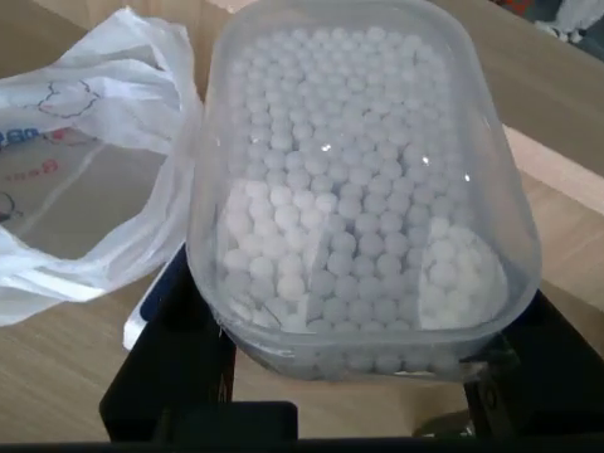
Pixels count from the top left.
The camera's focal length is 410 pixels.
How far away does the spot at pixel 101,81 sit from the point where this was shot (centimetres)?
46.0
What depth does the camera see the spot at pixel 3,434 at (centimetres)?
32.8
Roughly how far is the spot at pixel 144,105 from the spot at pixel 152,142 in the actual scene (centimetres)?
5.1
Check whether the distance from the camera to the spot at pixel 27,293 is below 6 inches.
no
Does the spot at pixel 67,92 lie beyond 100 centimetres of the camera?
no
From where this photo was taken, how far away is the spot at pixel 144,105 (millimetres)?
471
